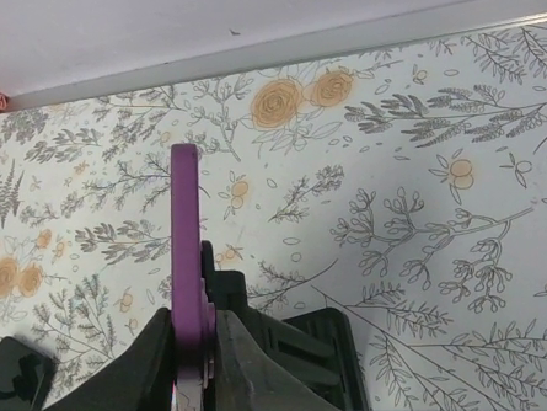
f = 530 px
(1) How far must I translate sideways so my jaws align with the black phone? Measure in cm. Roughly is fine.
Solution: left: 14 cm
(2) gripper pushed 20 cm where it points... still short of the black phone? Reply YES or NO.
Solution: NO
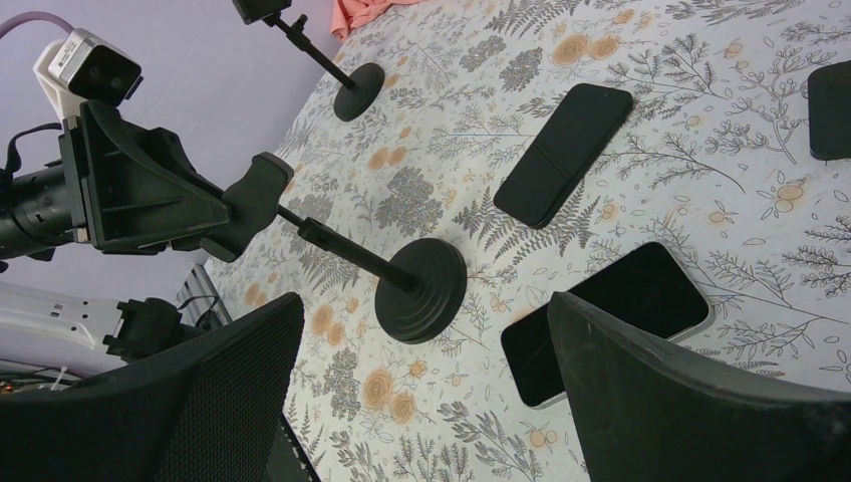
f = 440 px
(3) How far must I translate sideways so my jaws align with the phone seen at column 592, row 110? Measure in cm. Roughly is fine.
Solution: right: 15 cm
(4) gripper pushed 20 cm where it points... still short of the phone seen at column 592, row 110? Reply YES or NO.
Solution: YES
